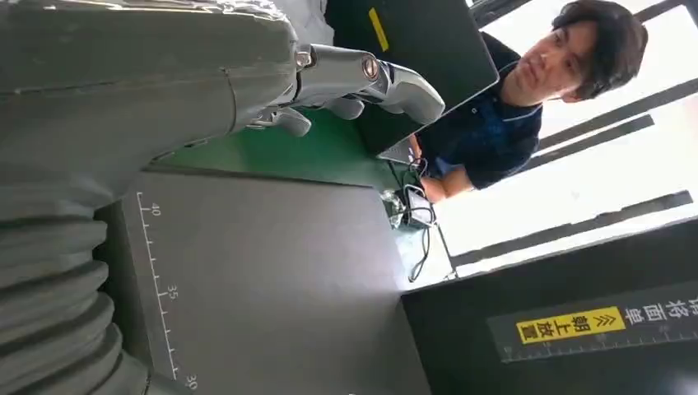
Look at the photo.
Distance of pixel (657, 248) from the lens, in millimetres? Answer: Maybe 301 millimetres.
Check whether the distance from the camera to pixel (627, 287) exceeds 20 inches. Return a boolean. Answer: False
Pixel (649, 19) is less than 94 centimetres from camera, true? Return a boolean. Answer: False
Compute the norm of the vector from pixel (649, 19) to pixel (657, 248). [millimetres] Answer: approx 2744 millimetres
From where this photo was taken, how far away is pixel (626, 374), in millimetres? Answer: Maybe 303 millimetres.
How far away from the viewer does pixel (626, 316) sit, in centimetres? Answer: The depth is 30.7 centimetres.
